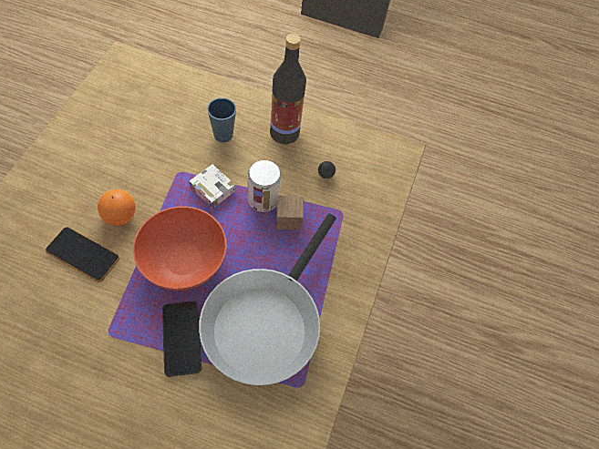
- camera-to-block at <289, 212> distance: 117.4 cm
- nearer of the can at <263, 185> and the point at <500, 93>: the can at <263, 185>
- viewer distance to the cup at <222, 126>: 126.1 cm
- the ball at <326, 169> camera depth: 126.3 cm
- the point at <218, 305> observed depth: 109.7 cm
